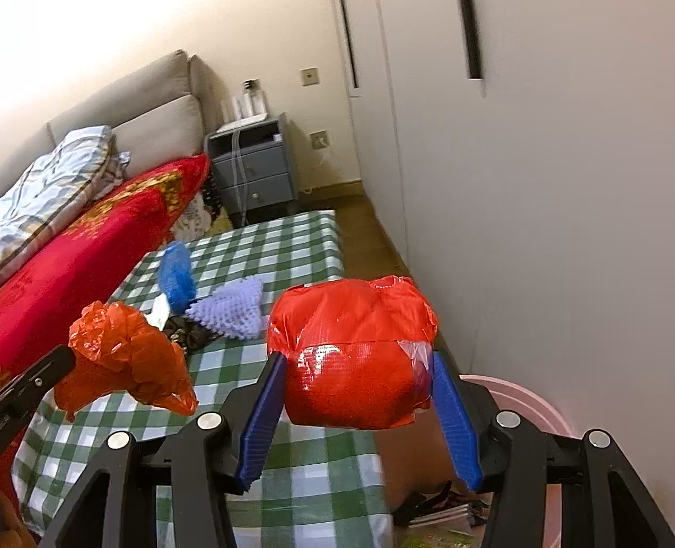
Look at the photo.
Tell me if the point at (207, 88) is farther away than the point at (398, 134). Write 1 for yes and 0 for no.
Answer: 1
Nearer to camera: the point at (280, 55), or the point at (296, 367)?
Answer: The point at (296, 367)
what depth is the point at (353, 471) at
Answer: About 23.4 cm
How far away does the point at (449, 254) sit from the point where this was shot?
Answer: About 55.5 cm
